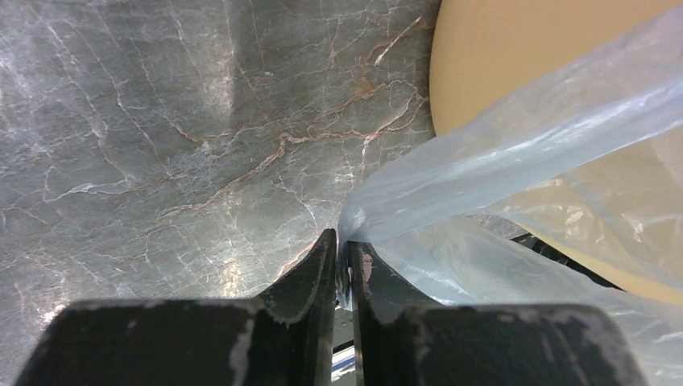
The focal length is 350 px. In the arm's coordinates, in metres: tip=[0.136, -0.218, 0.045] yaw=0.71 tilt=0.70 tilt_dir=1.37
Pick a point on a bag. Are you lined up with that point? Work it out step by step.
Bag: pixel (532, 157)
Where the gripper would land if lowered vertically: (301, 202)
Offset right in the picture ≈ 0.117 m
Offset up in the picture ≈ 0.014 m
Picture right, in the arm's axes = (cos(yaw), sin(yaw)) = (cos(0.71), sin(0.71)) = (0.758, 0.652)
Picture up, in the arm's axes = (-sin(yaw), cos(yaw)) = (-0.652, 0.758)
Move = offset right × picture right + offset up × picture up = 0.117 × (0.758, 0.652) + 0.014 × (-0.652, 0.758) = (0.080, 0.087) m
Goal = tip + move = (0.136, -0.218) + (0.080, 0.087) = (0.216, -0.131) m
Length of the move = √(0.080² + 0.087²) = 0.118 m
Lined up (within 0.02 m)? 0.118 ≥ 0.02, so no
